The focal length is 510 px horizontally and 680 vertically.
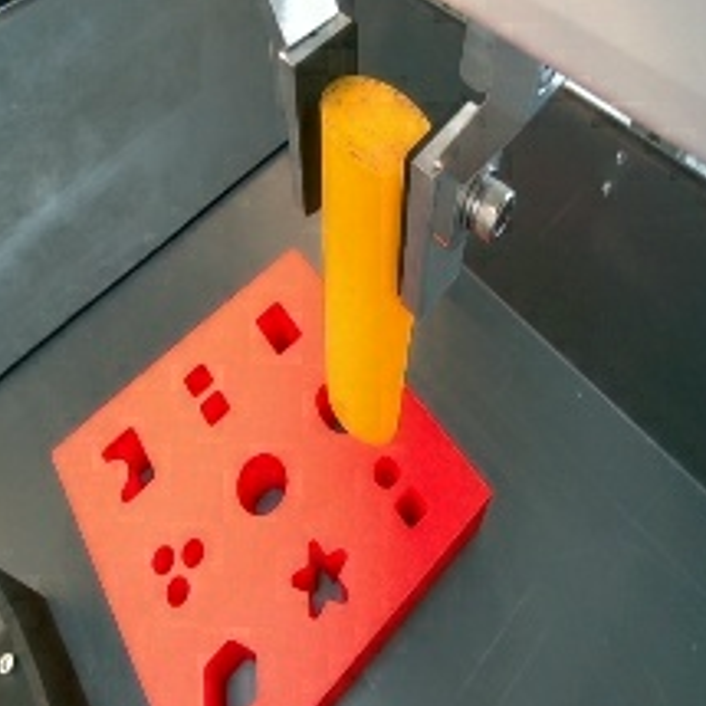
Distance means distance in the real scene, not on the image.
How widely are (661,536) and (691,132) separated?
1.271 ft

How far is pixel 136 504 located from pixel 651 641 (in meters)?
0.361

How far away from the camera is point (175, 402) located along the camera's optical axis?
0.390 m

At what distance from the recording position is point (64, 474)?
369 mm

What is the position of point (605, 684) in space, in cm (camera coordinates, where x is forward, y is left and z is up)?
(34.1, -16.7, -16.4)

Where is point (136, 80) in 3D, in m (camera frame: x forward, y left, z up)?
(0.507, 0.219, 0.207)

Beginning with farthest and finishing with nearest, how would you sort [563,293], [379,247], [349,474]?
[563,293], [349,474], [379,247]

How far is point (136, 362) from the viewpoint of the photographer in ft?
1.524

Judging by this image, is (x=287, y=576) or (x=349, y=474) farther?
(x=349, y=474)

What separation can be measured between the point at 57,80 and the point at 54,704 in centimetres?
40.6

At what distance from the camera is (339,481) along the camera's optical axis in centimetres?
35.7

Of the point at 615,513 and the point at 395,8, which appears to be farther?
the point at 395,8

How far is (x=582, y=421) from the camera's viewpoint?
41.9 centimetres

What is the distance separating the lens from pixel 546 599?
1.197 feet

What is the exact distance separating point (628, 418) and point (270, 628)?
30.6 centimetres

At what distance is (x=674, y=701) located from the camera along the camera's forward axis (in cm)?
33.5

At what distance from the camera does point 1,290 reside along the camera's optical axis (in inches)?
18.20

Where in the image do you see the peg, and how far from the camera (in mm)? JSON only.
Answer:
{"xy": [372, 247], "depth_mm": 138}
